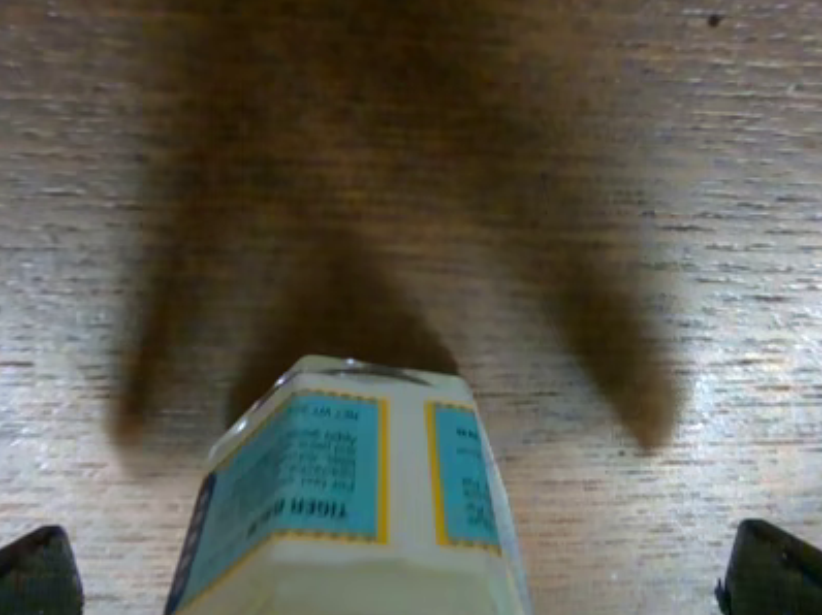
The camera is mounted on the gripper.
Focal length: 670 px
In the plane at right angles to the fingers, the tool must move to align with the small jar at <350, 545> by 5 mm to the left and 25 mm up.
